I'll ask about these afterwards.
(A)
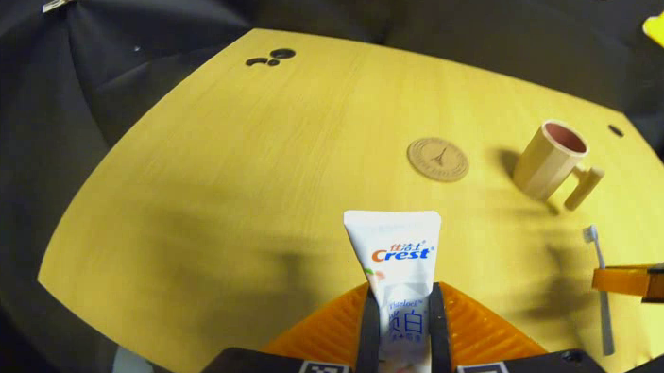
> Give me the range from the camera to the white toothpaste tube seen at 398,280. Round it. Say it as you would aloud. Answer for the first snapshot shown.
twelve centimetres
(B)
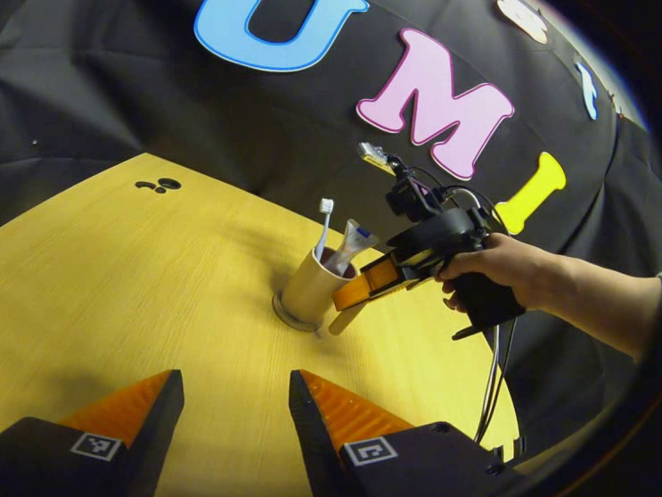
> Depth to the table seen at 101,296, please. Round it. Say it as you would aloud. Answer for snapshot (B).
twenty-four centimetres
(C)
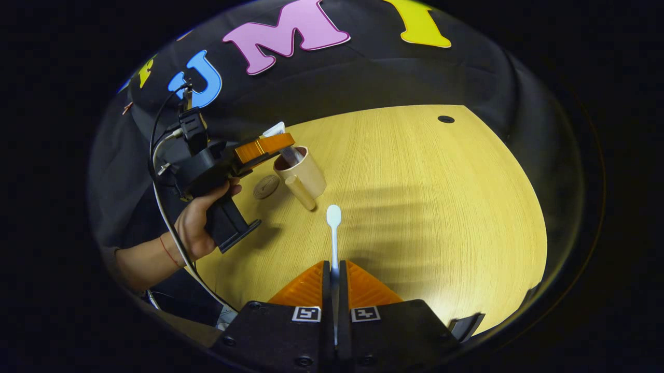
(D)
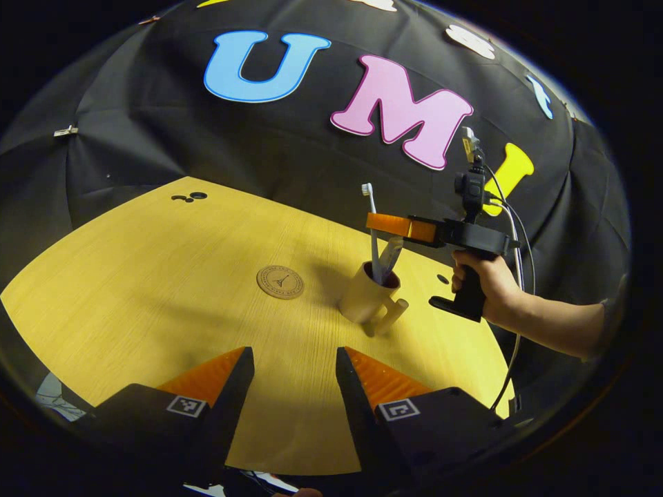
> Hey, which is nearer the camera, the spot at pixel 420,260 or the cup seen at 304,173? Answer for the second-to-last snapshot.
the spot at pixel 420,260
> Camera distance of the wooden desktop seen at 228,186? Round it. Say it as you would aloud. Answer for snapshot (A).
thirty-five centimetres
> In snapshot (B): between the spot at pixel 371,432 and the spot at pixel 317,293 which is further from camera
the spot at pixel 317,293
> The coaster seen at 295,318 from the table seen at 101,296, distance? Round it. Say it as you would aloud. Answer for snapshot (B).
twenty-seven centimetres
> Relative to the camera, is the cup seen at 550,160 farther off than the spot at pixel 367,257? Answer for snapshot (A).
yes
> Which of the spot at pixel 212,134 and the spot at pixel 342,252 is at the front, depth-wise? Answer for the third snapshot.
the spot at pixel 342,252
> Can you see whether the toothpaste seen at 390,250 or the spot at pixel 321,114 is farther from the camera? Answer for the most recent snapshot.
the spot at pixel 321,114
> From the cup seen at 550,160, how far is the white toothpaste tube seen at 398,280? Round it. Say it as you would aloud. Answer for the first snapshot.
thirty-two centimetres
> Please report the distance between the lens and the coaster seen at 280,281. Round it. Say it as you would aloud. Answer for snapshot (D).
thirty-nine centimetres
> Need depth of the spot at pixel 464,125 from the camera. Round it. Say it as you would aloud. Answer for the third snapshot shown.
thirty-two centimetres
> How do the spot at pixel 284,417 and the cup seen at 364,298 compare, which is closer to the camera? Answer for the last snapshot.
the spot at pixel 284,417
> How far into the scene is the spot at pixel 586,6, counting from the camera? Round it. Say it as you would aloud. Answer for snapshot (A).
thirty-four centimetres
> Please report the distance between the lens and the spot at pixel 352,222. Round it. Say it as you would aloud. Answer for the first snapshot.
eleven centimetres
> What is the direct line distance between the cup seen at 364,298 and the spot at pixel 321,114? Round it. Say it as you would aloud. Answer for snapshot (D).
fifty-one centimetres
